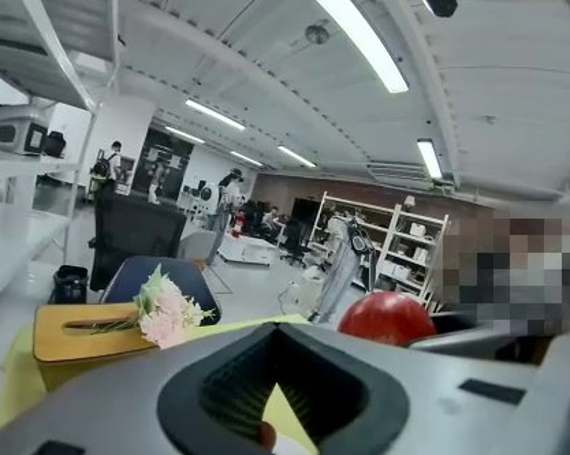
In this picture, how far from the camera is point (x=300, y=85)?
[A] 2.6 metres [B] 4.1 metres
[A]

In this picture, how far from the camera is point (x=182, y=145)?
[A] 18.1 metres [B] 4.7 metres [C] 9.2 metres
[B]

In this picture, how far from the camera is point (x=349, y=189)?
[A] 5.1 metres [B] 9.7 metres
[A]

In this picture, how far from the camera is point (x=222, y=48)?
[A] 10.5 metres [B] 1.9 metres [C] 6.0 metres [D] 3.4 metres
[B]

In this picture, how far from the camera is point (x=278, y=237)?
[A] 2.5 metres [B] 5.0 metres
[B]

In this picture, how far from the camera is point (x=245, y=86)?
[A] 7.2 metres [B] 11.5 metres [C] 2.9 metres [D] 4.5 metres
[C]

